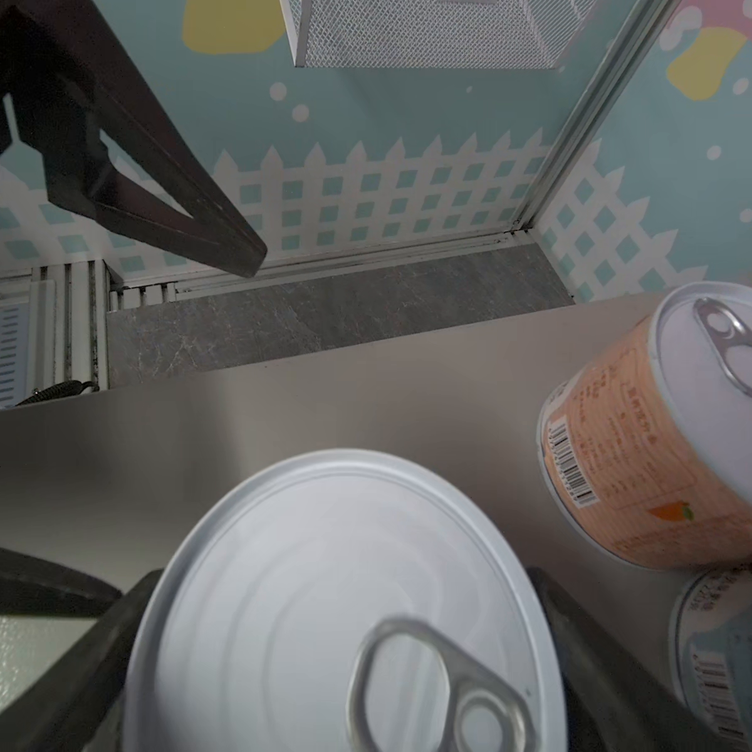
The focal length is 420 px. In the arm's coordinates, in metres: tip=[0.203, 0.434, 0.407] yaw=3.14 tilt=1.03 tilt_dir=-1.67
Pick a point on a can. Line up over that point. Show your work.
Can: pixel (308, 553)
Going straight down, the gripper lands at: (341, 599)
Gap right in the image ≈ -0.009 m
Gap up in the image ≈ 0.006 m
Image right, in the arm's axes = (cos(yaw), sin(yaw)) = (cos(3.14), sin(3.14)) = (-1.000, 0.002)
Image up, in the arm's axes = (-sin(yaw), cos(yaw)) = (-0.002, -1.000)
Move = gap right * image right + gap up * image up = -0.009 * (-1.000, 0.002) + 0.006 * (-0.002, -1.000) = (0.009, -0.006) m
New position = tip + move = (0.203, 0.434) + (0.009, -0.006) = (0.212, 0.428) m
Distance to move = sqrt(0.009^2 + (-0.006)^2) = 0.011 m
Lined up already (within 0.02 m)? 0.011 < 0.02, so yes
